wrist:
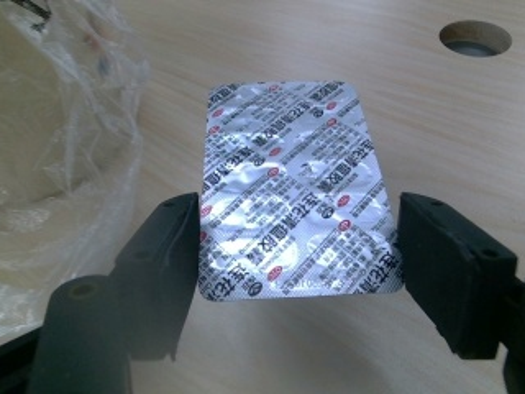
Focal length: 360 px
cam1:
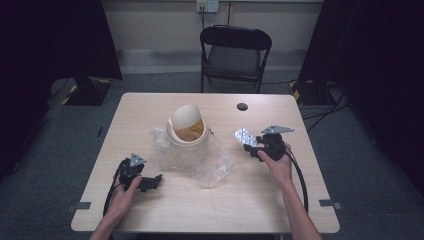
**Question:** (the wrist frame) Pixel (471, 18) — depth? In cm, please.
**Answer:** Pixel (471, 18) sits about 28.4 centimeters away.

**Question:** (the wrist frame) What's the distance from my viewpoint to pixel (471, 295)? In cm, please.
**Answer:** Estimated at 6.6 centimeters.

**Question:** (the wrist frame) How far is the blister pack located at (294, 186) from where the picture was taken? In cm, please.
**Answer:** I'd estimate 9.7 centimeters.

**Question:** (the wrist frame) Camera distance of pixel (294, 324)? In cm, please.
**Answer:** It's about 15.8 centimeters away.

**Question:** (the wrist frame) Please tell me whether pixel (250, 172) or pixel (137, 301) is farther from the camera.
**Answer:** Pixel (250, 172), I'd say.

